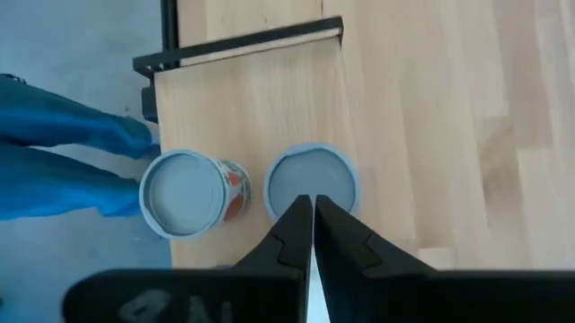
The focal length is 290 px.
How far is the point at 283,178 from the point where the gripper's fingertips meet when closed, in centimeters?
9.7

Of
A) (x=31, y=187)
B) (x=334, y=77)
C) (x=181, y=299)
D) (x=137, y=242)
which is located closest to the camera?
(x=181, y=299)

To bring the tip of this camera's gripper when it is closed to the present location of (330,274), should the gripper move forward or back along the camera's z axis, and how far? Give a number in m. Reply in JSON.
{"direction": "back", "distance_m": 0.021}

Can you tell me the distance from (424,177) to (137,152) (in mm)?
1146

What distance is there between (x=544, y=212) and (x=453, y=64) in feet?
0.765

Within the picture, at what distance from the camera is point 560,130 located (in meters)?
0.386

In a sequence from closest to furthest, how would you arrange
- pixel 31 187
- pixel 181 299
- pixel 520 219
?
pixel 181 299 → pixel 520 219 → pixel 31 187

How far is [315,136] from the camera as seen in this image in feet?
0.928

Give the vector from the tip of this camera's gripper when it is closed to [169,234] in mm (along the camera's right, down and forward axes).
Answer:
(-94, 35, 99)

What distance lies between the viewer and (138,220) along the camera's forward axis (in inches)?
51.25

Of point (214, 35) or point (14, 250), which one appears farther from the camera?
point (14, 250)

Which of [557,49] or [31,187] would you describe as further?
[31,187]

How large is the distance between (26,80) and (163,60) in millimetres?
1668

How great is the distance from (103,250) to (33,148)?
68.2 cm

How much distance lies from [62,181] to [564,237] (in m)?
1.125

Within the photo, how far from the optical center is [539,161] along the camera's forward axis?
0.387 m

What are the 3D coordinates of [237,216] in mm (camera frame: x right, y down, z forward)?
(-48, 56, 289)

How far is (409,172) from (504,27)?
0.244m

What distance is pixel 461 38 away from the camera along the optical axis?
41.2cm

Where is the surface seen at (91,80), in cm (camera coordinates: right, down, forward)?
(-93.0, -38.4, 137.8)

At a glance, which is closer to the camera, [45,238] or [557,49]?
[557,49]

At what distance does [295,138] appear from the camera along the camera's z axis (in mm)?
286

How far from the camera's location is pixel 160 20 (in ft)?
4.406

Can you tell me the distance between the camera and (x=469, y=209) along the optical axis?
39.5 cm

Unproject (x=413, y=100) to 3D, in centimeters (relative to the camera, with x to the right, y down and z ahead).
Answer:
(18.3, -8.6, 41.5)

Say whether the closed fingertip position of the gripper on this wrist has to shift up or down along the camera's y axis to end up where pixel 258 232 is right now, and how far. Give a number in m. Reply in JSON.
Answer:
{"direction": "down", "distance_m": 0.052}

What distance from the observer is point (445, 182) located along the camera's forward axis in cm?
40.2
